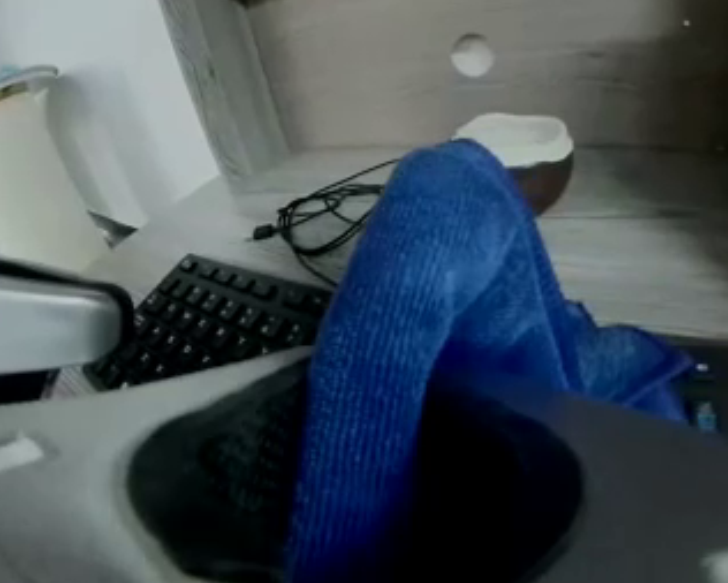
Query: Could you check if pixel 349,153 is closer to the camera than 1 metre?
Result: yes
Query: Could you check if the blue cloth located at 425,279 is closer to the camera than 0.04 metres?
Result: no
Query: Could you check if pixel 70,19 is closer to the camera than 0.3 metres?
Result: no
